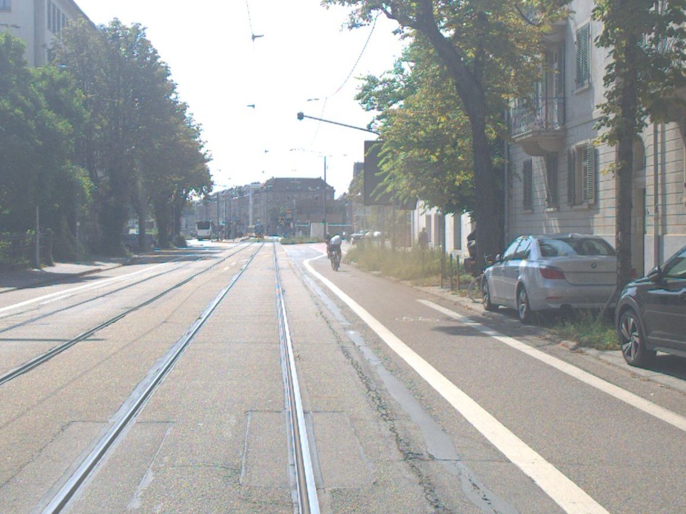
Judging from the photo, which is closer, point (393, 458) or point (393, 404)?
point (393, 458)

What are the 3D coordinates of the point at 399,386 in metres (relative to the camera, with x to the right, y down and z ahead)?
(0.55, 1.22, 9.64)

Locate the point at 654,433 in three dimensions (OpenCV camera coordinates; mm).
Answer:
(2452, 1330, 7816)

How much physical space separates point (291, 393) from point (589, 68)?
21250 millimetres

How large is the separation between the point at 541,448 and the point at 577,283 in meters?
8.91

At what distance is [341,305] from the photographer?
66.6ft

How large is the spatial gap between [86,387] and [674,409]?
18.3 ft

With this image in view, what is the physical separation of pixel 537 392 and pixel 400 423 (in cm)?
227

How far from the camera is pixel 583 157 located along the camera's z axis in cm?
2944

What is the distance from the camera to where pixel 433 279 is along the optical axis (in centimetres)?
2900

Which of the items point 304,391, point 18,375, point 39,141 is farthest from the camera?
point 39,141

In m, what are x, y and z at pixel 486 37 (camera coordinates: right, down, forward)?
(3.14, -4.60, 21.28)

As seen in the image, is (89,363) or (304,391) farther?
(89,363)

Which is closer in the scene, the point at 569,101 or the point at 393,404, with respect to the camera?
the point at 393,404

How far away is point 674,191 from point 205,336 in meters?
13.4

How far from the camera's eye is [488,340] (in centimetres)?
1411

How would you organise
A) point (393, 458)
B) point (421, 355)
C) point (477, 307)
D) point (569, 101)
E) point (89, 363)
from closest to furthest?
1. point (393, 458)
2. point (89, 363)
3. point (421, 355)
4. point (477, 307)
5. point (569, 101)

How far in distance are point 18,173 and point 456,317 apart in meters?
22.8

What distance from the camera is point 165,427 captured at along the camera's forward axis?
7628mm

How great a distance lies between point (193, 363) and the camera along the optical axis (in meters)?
11.4

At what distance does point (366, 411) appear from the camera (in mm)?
8476

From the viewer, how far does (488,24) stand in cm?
2119

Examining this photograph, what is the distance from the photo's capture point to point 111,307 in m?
20.0
